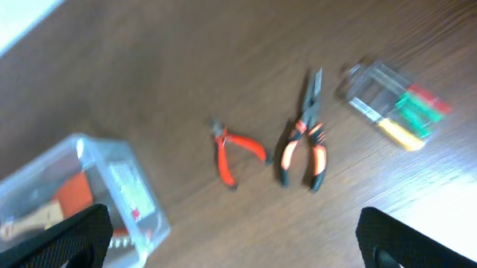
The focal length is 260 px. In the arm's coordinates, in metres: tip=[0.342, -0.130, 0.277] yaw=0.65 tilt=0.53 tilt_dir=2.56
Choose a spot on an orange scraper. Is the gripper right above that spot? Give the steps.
Orange scraper: at (72, 199)
Where the gripper would land: (273, 161)
Offset right in the image ≈ -0.328 m
Offset up in the image ≈ -0.068 m
Image right, in the arm's axes = (cos(yaw), sin(yaw)) = (cos(0.65), sin(0.65)) = (0.796, 0.605)
Image up, in the arm's axes = (-sin(yaw), cos(yaw)) = (-0.605, 0.796)
Move = offset right × image right + offset up × image up = -0.328 × (0.796, 0.605) + (-0.068) × (-0.605, 0.796) = (-0.220, -0.253) m
New position = tip + move = (0.342, -0.130) + (-0.220, -0.253) = (0.122, -0.383) m
Distance to move = √((-0.220)² + (-0.253)²) = 0.335 m
Lined up (within 0.02 m)? 0.335 ≥ 0.02, so no
